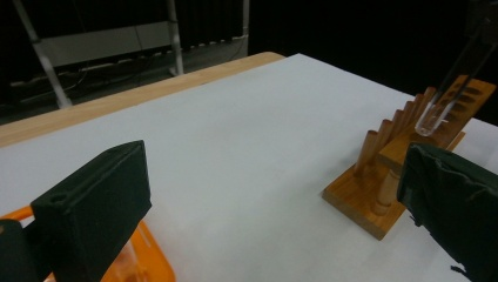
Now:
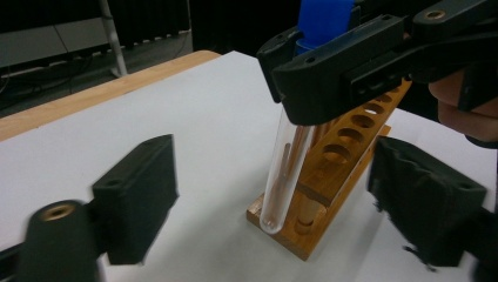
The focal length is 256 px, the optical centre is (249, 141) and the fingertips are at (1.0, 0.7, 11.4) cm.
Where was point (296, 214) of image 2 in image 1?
[374, 196]
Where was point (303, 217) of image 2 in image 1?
[382, 199]
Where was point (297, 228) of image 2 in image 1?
[375, 209]
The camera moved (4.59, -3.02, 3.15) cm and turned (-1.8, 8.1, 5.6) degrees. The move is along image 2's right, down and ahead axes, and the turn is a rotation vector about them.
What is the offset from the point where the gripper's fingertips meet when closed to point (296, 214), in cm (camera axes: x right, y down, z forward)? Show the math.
In image 1: (374, 196)
Lens distortion: small
With the camera's turn undone = (374, 196) rotated by (1.8, -8.1, -5.6) degrees = (335, 175)
Disparity in x = 335 − 296 = 39 px
Pixels from centre = 335 − 249 = 86 px
Depth = (focal length × move right − pixels from centre × move ahead) ÷ disparity = (256 × 4.59 − 86 × 3.15) ÷ 39 = (1175.04 − 270.9) ÷ 39 = 904.14 ÷ 39 = 23.2 cm
Right of the camera = (x − centre x) × depth ÷ focal length = (296 − 249) × 23.2 ÷ 256 = 4.3 cm
Down from the camera = (y − centre y) × depth ÷ focal length = (214 − 141) × 23.2 ÷ 256 = 6.6 cm
Offset = (right, down, depth) − fingertips = (4.3, 6.6, 23.2) − (1.0, 0.7, 11.4) = (3.3, 5.9, 11.8) cm
Between the fingers? no
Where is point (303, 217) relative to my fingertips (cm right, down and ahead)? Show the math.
In image 1: (382, 199)
Lens distortion: small
With the camera's turn undone = (382, 199) rotated by (1.8, -8.1, -5.6) degrees = (343, 177)
Disparity in x = 343 − 303 = 40 px
Pixels from centre = 343 − 249 = 94 px
Depth = (focal length × move right − pixels from centre × move ahead) ÷ disparity = (256 × 4.59 − 94 × 3.15) ÷ 40 = (1175.04 − 296.1) ÷ 40 = 878.94 ÷ 40 = 22.0 cm
Right of the camera = (x − centre x) × depth ÷ focal length = (303 − 249) × 22.0 ÷ 256 = 4.6 cm
Down from the camera = (y − centre y) × depth ÷ focal length = (217 − 141) × 22.0 ÷ 256 = 6.5 cm
Offset = (right, down, depth) − fingertips = (4.6, 6.5, 22.0) − (1.0, 0.7, 11.4) = (3.6, 5.8, 10.6) cm
Between the fingers? no
